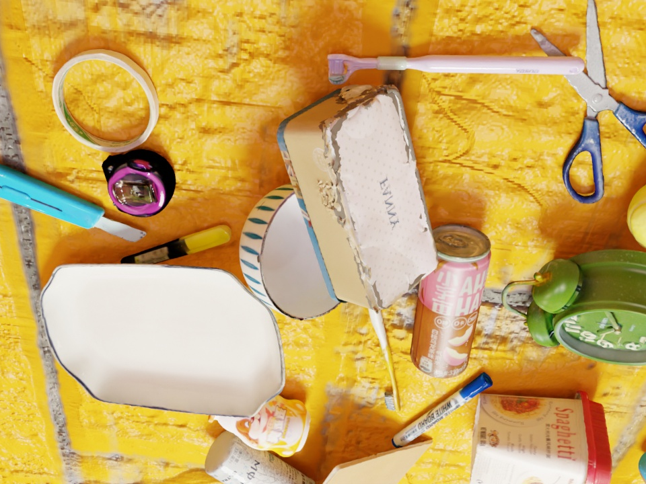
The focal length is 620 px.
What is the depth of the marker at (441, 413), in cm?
69.1
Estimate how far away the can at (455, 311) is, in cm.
57.6
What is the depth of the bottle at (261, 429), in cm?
68.5
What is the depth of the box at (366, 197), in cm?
49.3
